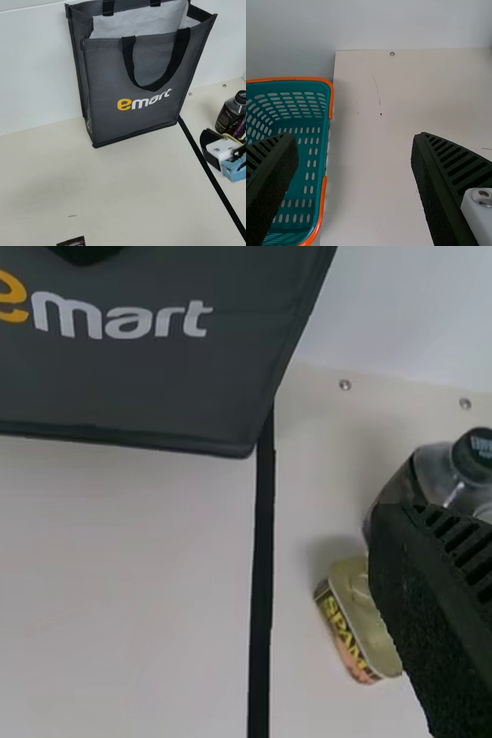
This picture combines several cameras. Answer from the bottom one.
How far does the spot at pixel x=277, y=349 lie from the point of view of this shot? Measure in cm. ~42.0 centimetres.
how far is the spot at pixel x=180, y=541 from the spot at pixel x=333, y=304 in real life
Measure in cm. ~27.1 centimetres.
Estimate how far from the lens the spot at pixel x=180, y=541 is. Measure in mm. ~517 millimetres.
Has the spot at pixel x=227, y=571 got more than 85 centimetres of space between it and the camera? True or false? False.
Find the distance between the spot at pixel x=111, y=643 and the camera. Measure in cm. ~46.6 centimetres.
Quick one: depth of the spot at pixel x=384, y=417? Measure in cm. ~62.9 centimetres.
